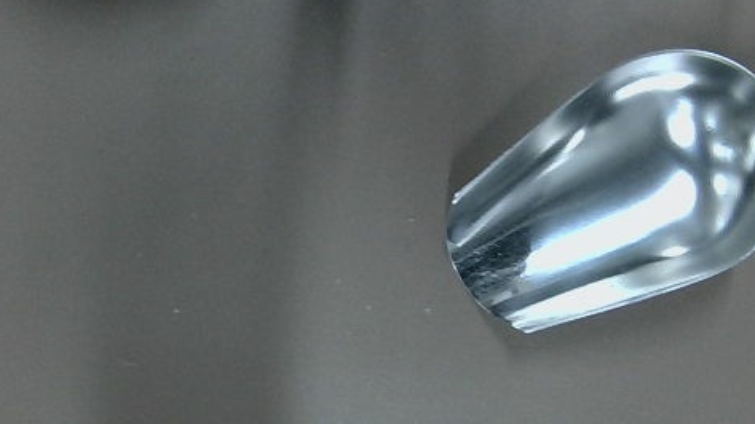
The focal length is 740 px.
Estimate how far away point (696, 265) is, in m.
0.318
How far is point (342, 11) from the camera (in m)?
0.337
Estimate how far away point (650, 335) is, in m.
0.348
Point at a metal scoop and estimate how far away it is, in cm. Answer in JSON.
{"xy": [658, 177], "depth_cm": 32.4}
